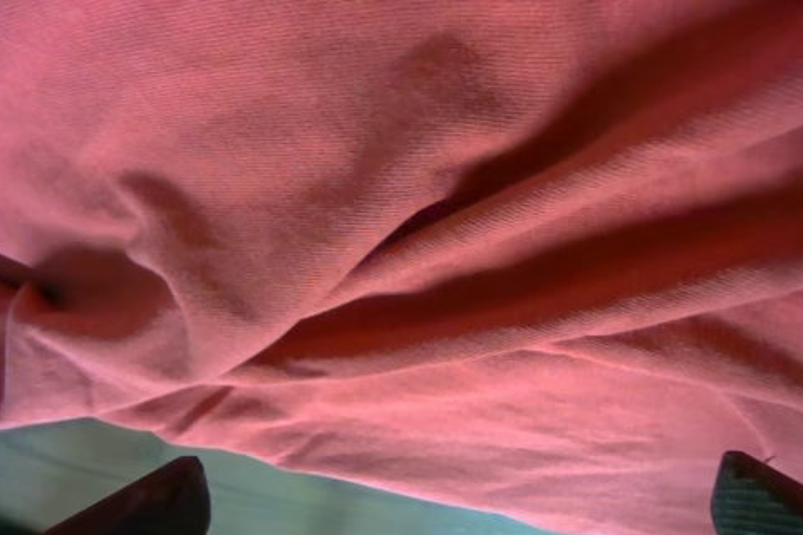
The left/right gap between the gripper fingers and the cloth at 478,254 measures 0.5 cm right.
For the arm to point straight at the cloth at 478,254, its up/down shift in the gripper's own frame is 2.5 cm up.
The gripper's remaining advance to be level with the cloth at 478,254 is 5.6 cm.
